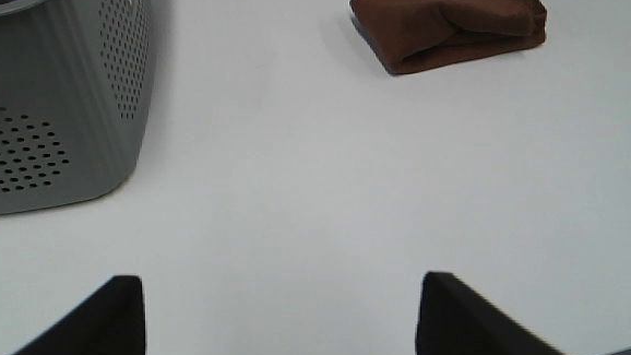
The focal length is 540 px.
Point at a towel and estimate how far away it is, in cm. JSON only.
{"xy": [451, 24], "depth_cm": 53.8}
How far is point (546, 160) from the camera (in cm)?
47.2
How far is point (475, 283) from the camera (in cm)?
39.8
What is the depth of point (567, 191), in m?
0.450
